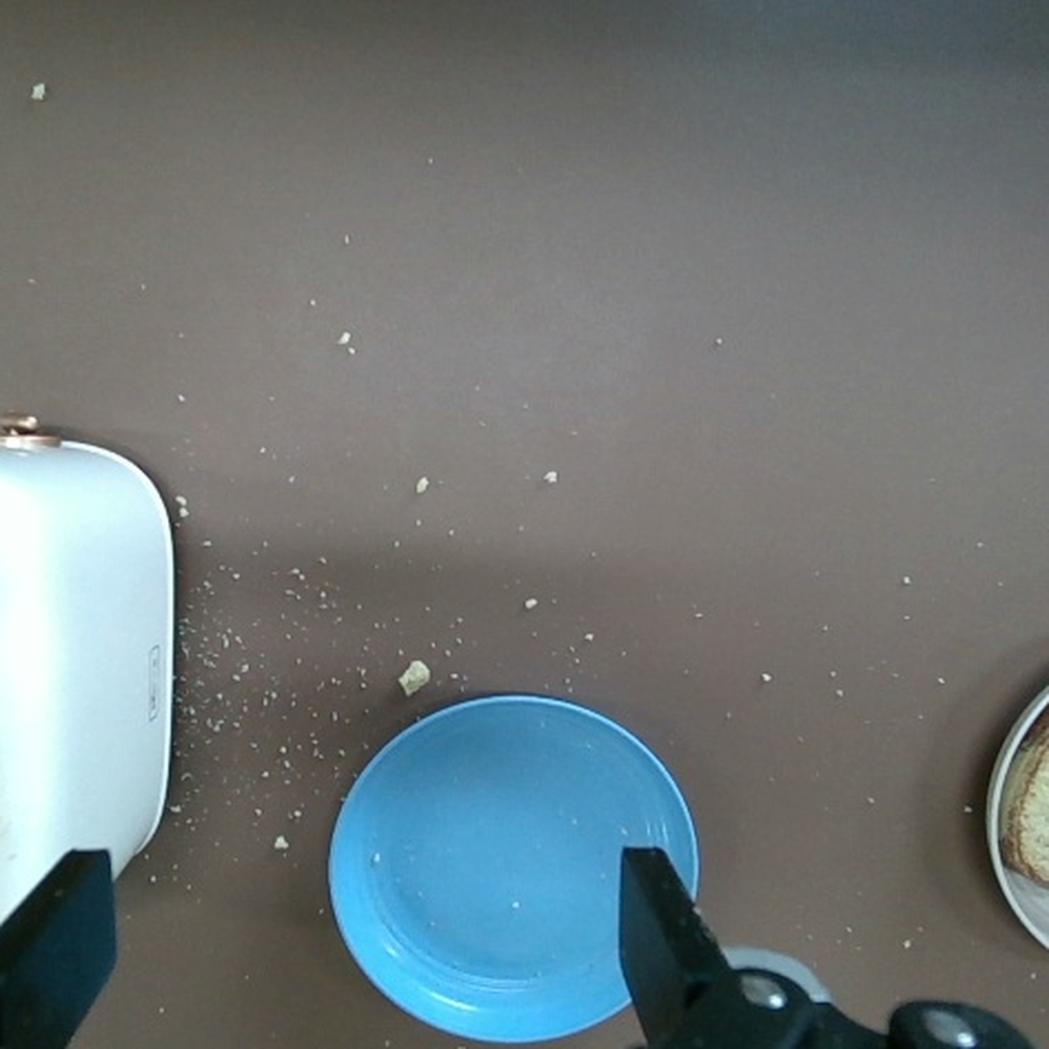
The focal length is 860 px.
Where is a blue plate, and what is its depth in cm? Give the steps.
Position in the image: (484, 832)
Edges: (417, 1017), (598, 714)
Span in the image = √((598 − 417)² + (1017 − 714)²) = 353 px
Actual span ≈ 19.7 cm
Distance = focal length × actual span ÷ span in the image = 860 × 19.7 ÷ 353 = 48.0 cm
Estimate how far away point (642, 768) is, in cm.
45.7
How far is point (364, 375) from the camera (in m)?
0.45
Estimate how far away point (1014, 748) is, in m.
0.45
